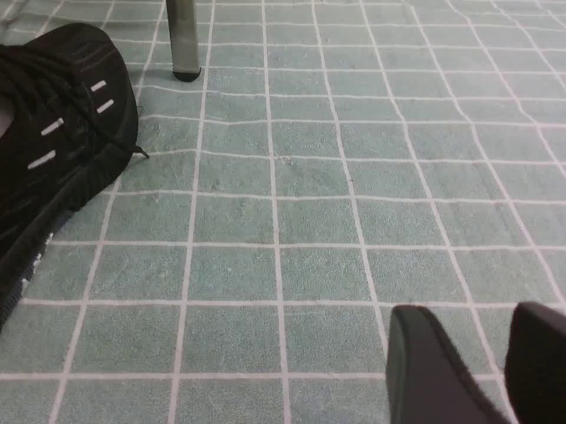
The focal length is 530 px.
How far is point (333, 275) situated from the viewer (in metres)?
0.29

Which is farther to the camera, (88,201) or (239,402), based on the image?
(88,201)

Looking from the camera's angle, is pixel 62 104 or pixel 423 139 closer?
pixel 62 104

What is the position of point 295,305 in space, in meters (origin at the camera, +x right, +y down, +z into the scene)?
(0.006, 0.048, 0.271)

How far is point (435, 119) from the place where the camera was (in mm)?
408

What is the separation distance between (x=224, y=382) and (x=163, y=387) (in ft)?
0.09

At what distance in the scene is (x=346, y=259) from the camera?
0.972ft

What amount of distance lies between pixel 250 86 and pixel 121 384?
267mm

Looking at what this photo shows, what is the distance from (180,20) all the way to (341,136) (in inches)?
5.77

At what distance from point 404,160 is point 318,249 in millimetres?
107

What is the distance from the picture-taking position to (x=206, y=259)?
0.947ft

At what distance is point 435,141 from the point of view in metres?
0.39

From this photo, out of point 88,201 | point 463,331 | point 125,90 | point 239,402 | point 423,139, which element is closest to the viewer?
point 239,402

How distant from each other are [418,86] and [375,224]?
17.3cm

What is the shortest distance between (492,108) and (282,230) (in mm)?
217

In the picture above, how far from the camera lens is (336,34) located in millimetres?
506

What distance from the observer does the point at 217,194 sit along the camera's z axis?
1.078 ft

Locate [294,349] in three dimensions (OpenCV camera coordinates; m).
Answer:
(0.005, 0.065, 0.252)

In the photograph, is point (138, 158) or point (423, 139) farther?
point (423, 139)

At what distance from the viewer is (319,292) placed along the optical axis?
0.910 ft

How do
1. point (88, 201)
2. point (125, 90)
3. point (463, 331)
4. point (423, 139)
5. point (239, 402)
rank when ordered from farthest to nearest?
point (423, 139)
point (125, 90)
point (88, 201)
point (463, 331)
point (239, 402)

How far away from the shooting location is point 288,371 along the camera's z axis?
24.3 centimetres

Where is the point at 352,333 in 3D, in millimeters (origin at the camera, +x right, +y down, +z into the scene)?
(34, 59, 261)
